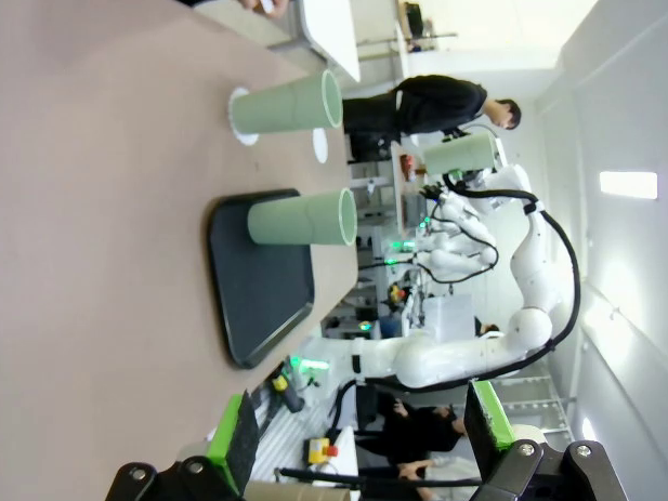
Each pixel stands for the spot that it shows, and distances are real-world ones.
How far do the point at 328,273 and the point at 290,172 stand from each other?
0.979 ft

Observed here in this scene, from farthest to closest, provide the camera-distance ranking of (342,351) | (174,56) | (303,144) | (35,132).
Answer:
(342,351), (303,144), (174,56), (35,132)

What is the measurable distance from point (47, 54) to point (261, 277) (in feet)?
1.563

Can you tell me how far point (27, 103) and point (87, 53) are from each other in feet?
0.311

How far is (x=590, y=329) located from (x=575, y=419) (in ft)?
4.144

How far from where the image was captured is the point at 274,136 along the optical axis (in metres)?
0.732

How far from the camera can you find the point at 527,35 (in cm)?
393.1

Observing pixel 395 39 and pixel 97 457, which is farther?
pixel 395 39

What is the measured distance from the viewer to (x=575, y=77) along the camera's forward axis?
11.061ft

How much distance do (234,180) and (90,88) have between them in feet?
0.957

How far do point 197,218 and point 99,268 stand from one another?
0.179 meters

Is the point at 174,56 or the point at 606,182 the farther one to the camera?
the point at 606,182

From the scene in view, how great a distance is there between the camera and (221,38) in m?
0.556

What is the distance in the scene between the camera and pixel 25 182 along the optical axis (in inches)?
10.24

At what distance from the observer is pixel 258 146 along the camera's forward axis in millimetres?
670

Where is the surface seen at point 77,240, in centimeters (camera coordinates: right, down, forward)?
(-24.2, -1.0, 31.8)

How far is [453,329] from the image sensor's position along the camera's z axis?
2.512 m

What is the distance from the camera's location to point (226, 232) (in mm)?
564

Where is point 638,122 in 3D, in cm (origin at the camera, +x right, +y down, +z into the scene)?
(243.6, -103.6, 236.6)

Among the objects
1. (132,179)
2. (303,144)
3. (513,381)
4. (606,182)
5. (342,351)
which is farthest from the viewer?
(513,381)

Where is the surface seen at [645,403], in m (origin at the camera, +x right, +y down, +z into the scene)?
(2.596, 1.252, 2.351)

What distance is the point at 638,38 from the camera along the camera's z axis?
2.017 m

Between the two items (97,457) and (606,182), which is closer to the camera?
(97,457)
